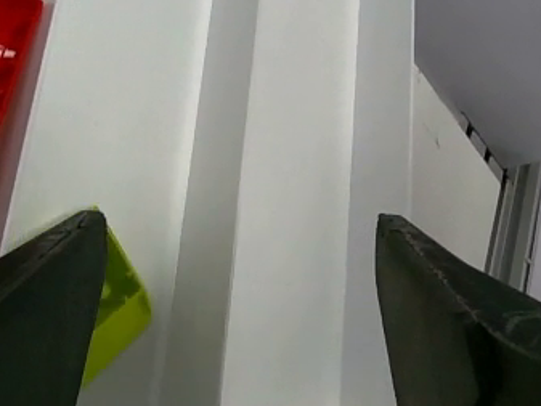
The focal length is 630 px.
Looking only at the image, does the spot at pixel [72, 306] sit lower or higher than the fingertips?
Lower.
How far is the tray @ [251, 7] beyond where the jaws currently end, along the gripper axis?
0.129 metres.
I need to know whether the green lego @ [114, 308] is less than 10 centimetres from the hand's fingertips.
Yep.
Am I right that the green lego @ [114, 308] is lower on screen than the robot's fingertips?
Yep.
